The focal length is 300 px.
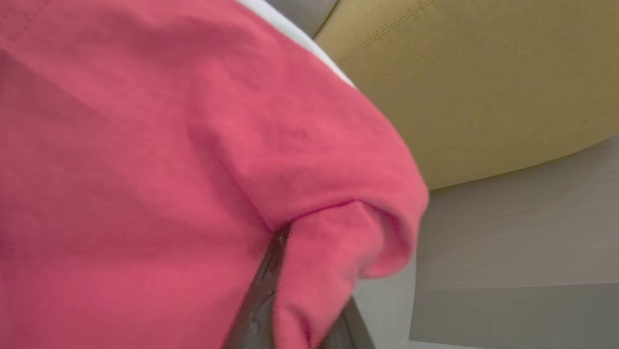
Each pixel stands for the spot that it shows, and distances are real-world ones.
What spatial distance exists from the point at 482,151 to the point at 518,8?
17.3 centimetres

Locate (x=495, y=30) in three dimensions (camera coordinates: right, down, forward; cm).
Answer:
(19.2, -14.9, 33.3)

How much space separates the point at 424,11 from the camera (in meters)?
0.355

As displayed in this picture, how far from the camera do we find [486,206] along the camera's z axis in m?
0.463

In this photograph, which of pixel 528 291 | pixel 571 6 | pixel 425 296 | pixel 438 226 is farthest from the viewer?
pixel 438 226

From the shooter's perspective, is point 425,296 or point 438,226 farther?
point 438,226

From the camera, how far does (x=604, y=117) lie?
36.5cm

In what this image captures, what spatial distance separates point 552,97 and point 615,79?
62mm

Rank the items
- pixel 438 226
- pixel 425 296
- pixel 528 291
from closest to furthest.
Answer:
pixel 528 291, pixel 425 296, pixel 438 226

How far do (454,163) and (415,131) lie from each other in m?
0.080

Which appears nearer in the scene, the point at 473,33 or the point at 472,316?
the point at 473,33

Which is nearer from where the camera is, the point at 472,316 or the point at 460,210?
the point at 472,316

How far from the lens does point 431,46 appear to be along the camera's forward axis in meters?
0.363

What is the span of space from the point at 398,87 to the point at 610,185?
28.8 centimetres

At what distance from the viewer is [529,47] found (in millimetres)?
333

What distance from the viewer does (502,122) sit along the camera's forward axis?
0.390 meters

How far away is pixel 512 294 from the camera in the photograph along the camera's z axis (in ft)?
1.199

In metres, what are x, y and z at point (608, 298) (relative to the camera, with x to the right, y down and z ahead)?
(0.320, 0.131, 0.307)

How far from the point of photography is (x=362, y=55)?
407 mm

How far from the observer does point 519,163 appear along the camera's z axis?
42.5cm

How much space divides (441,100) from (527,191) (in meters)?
0.192

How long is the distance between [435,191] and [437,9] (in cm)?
29.7

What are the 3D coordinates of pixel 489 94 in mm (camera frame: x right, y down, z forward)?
(212, -93, 373)
